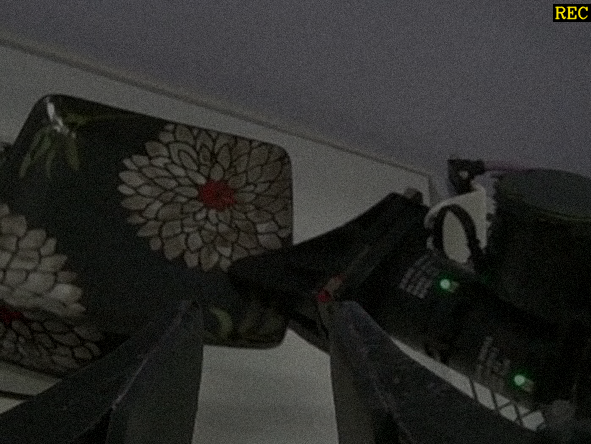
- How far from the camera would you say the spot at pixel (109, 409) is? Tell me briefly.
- Looks like 3.3 inches.
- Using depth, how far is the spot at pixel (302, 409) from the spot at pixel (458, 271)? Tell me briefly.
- roughly 8.2 inches
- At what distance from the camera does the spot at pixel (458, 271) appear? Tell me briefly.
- Depth: 14.7 inches.
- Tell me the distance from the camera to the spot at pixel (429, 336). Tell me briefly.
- Around 14.3 inches.
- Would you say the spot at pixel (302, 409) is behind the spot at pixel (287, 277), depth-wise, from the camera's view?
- yep
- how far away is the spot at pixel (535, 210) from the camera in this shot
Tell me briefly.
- About 11.9 inches.
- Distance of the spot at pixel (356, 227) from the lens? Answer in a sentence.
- It's about 16.2 inches away.
